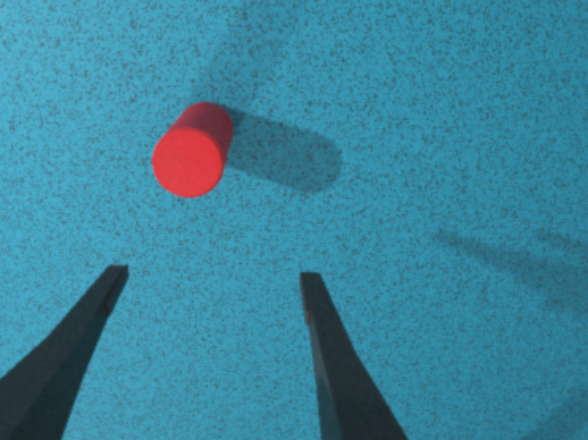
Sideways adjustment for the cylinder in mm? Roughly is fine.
14 millimeters to the left.

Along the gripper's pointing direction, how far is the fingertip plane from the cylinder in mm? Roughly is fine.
79 millimeters.

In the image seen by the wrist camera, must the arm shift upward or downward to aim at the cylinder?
Up.

